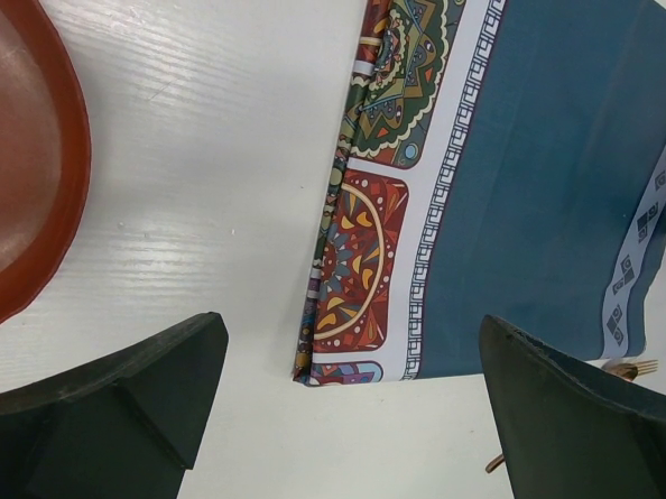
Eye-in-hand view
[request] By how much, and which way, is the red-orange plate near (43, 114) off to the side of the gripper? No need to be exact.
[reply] 117 mm left
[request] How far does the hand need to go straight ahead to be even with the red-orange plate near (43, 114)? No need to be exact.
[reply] about 67 mm
